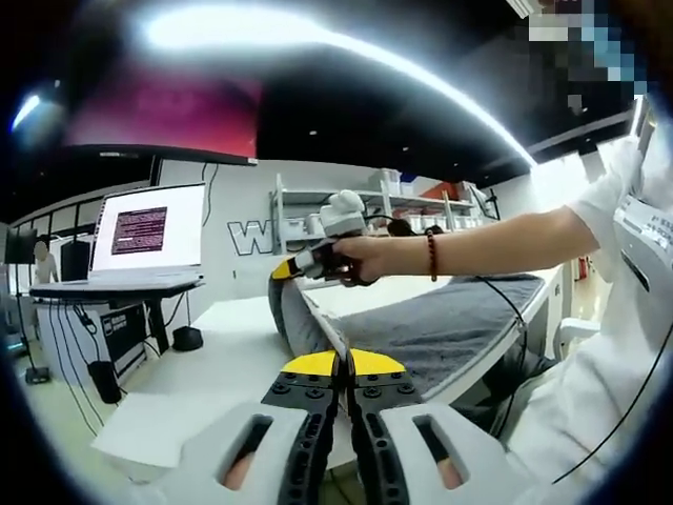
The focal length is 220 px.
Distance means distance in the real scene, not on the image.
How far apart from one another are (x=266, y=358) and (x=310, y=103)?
274.7 cm

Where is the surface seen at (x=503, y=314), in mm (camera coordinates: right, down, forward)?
(261, 97, 279)

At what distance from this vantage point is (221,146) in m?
0.461

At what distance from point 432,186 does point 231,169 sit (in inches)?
150.31

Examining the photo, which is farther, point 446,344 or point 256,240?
point 256,240

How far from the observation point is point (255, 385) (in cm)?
19.5

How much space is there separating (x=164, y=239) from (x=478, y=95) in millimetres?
3549

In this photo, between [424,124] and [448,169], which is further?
[448,169]

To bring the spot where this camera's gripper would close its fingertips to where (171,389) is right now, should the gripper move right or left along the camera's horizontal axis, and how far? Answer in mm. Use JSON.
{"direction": "left", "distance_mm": 183}

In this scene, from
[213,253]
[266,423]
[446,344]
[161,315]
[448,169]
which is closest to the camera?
[266,423]

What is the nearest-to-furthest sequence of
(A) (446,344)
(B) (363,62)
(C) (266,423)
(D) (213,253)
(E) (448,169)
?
(C) (266,423) → (A) (446,344) → (B) (363,62) → (D) (213,253) → (E) (448,169)

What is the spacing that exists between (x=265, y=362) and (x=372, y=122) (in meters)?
3.177

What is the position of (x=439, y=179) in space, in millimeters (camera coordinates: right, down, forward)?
(2182, -1641, 4419)

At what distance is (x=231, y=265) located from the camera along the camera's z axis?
8.362 ft

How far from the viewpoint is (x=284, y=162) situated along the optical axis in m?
3.093

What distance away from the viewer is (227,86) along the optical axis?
18.39 inches

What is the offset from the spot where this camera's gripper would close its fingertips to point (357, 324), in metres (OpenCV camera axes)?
(0.032, 0.079, 0.268)

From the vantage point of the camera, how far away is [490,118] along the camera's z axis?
214.4 centimetres

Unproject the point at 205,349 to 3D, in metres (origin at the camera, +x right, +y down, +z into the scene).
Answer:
(-0.227, 0.162, 0.300)

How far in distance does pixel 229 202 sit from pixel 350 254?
110.49 inches

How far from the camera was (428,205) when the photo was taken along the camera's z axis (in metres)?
3.652

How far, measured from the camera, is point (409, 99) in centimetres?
227.2

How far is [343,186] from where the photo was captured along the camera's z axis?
3461mm

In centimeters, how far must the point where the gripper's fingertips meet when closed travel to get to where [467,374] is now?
14.5

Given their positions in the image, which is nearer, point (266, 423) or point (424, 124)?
point (266, 423)

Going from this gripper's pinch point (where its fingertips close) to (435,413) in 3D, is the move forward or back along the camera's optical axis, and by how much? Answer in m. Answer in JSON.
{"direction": "back", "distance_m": 0.073}

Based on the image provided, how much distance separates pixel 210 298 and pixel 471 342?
273.5 centimetres
